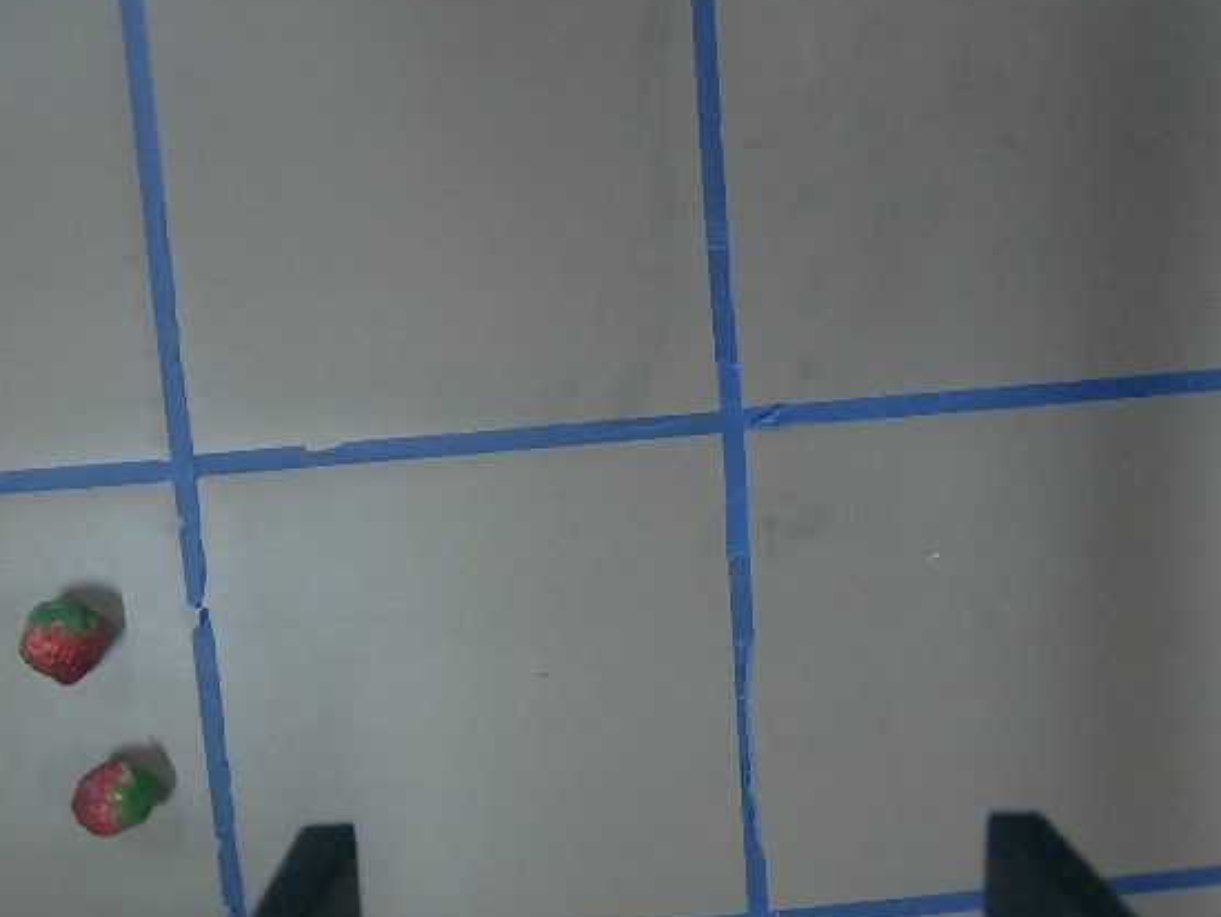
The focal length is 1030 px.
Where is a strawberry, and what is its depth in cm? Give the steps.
Location: (67, 636)
Opposite edges: (27, 619), (99, 658)
Size in pixels = √((99 − 27)² + (658 − 619)²) = 82 px
Physical size ≈ 3.3 cm
Distance = focal length × physical size ÷ size in pixels = 1030 × 3.3 ÷ 82 = 41.5 cm
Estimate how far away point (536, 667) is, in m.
0.468
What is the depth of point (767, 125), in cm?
44.7
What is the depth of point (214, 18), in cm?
43.4
